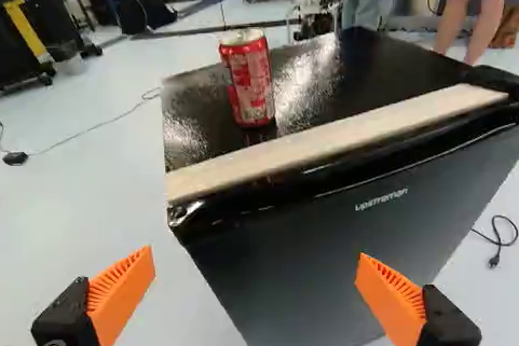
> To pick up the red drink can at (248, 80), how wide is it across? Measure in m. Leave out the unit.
0.052
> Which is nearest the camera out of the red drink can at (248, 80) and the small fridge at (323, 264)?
red drink can
